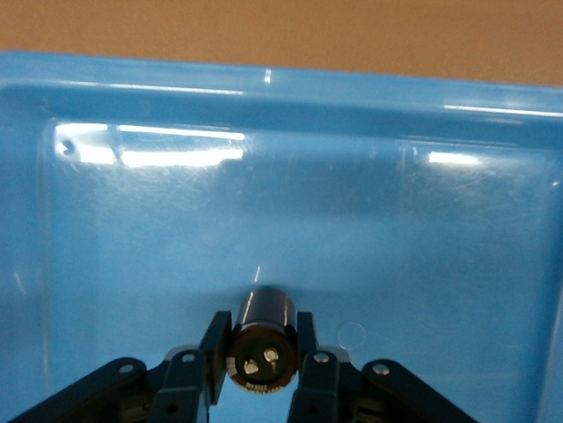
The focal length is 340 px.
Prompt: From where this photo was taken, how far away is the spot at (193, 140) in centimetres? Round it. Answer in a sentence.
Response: It's roughly 18 centimetres from the lens.

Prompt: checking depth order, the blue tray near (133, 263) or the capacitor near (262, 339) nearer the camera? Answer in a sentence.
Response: The capacitor is nearer the lens.

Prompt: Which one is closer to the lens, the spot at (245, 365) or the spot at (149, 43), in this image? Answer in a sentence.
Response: The spot at (245, 365) is closer to the camera.

